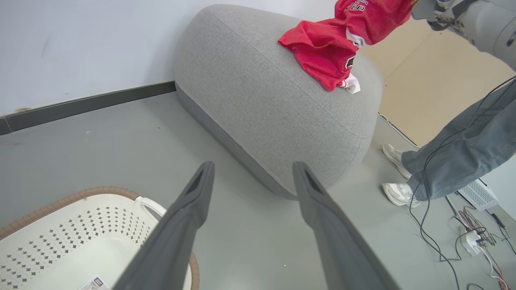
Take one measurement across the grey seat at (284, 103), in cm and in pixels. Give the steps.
Actual size ≈ 52.2 cm
Opposite edges: (180, 45), (366, 150)
Size in pixels = √((366 - 180)² + (150 - 45)²) = 214 px
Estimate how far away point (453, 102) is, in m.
1.406
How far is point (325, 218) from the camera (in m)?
0.069
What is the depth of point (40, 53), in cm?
34.1
